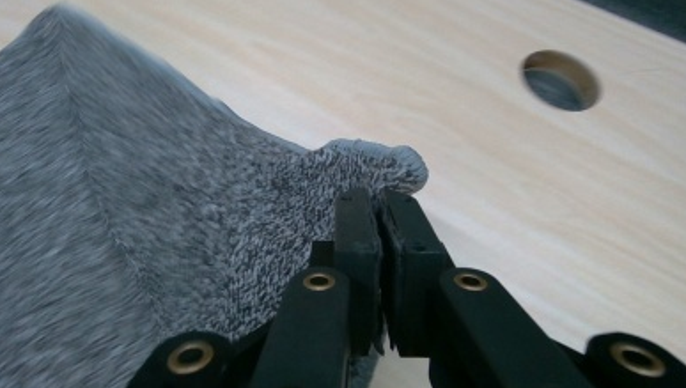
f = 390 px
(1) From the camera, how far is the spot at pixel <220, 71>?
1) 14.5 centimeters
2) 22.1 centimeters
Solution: 2) 22.1 centimeters
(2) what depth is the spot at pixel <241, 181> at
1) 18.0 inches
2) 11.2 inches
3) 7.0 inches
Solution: 3) 7.0 inches
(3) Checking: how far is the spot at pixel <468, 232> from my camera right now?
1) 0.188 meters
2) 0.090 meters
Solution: 1) 0.188 meters
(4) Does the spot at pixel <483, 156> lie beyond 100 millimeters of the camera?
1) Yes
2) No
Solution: 1) Yes
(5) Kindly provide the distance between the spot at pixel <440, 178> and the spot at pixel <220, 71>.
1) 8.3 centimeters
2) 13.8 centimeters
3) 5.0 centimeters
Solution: 2) 13.8 centimeters
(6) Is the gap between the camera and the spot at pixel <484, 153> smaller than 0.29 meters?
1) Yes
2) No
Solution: 1) Yes
